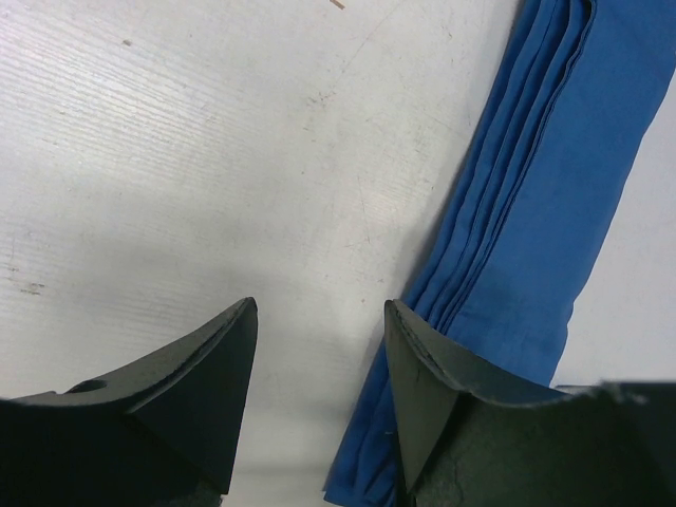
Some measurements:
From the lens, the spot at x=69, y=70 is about 19.3 cm away.
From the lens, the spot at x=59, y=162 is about 19.9 cm away.
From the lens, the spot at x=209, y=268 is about 24.4 cm away.
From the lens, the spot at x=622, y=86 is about 32.5 cm away.
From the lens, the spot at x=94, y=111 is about 20.1 cm away.
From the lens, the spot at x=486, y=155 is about 30.4 cm away.
